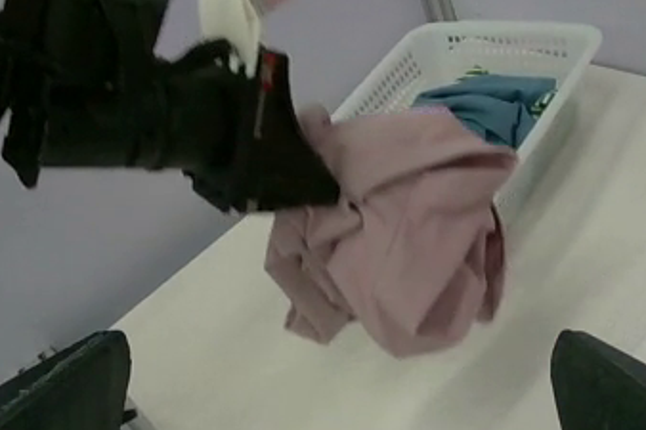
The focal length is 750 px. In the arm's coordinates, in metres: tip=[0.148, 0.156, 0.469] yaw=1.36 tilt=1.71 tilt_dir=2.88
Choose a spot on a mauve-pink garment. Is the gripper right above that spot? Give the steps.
Mauve-pink garment: at (406, 257)
Going straight down, the gripper lands: below the picture
Offset right in the picture ≈ -0.035 m
Offset up in the picture ≈ 0.269 m
Picture right, in the arm's axes = (cos(yaw), sin(yaw)) = (cos(1.36), sin(1.36)) = (0.209, 0.978)
Picture up, in the arm's axes = (-sin(yaw), cos(yaw)) = (-0.978, 0.209)
Move = offset right · picture right + offset up · picture up = -0.035 · (0.209, 0.978) + 0.269 · (-0.978, 0.209) = (-0.270, 0.022) m
Goal = tip + move = (0.148, 0.156) + (-0.270, 0.022) = (-0.122, 0.178) m
Distance to move = √((-0.270)² + 0.022²) = 0.271 m
Lined up (within 0.02 m)? 0.271 ≥ 0.02, so no
